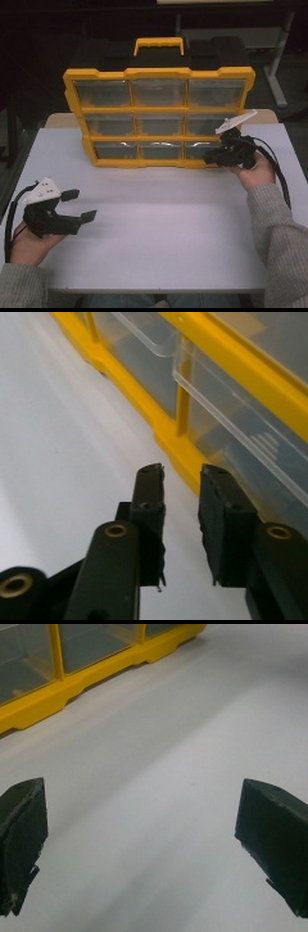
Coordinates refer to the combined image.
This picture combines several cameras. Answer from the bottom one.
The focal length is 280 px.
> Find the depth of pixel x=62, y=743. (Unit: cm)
25.6 centimetres.
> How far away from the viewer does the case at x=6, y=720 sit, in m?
0.237 metres.
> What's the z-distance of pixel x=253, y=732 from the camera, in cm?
30.3 centimetres.
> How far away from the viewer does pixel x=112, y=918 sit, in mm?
171 millimetres.
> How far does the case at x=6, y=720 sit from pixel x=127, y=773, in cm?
12.0 centimetres.
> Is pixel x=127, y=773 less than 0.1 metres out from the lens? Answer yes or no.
No.
